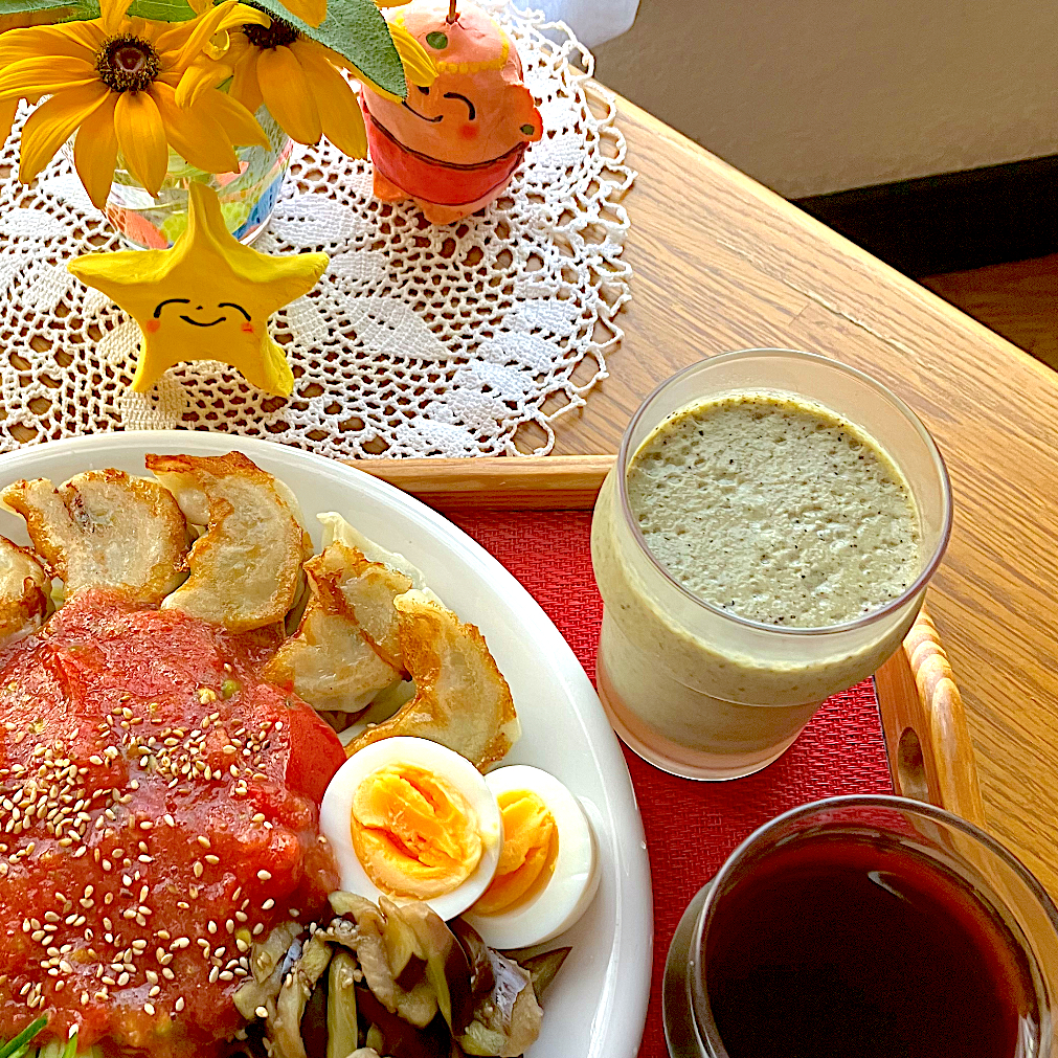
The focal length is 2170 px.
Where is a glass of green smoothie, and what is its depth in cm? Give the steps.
Position in the image: (757, 554)
Opposite edges: (662, 767), (848, 365)
Size in the image = √((848 − 662)² + (767 − 365)²) = 443 px
Real size ≈ 10.7 cm
Depth = focal length × real size / size in the image = 2170 × 10.7 / 443 = 52.4 cm
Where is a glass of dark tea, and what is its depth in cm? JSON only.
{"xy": [869, 1006], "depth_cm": 49.1}
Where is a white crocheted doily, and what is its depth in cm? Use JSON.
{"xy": [60, 352], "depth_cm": 64.7}
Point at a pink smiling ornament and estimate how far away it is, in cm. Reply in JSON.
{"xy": [464, 90], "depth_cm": 61.4}
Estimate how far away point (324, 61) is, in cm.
51.2
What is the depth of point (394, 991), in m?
0.489
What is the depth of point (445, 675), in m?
0.541
